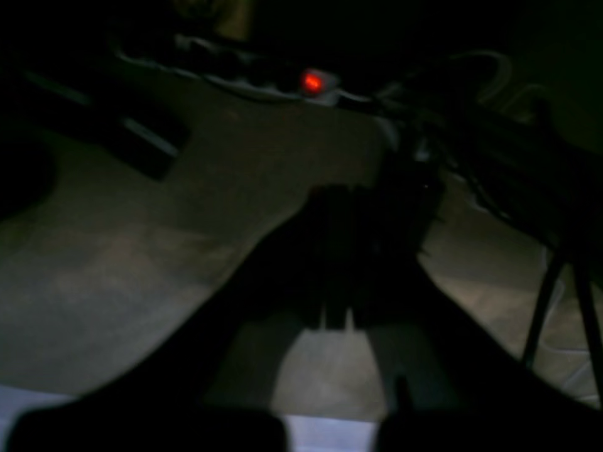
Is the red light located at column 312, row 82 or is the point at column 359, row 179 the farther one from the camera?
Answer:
The point at column 359, row 179
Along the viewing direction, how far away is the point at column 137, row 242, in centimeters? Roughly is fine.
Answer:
70cm
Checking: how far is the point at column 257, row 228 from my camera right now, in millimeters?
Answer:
683mm
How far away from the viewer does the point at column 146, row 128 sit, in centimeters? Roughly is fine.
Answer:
55cm
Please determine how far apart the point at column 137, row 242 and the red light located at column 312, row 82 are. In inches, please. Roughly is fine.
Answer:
18in
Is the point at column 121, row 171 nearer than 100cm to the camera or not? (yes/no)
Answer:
Yes
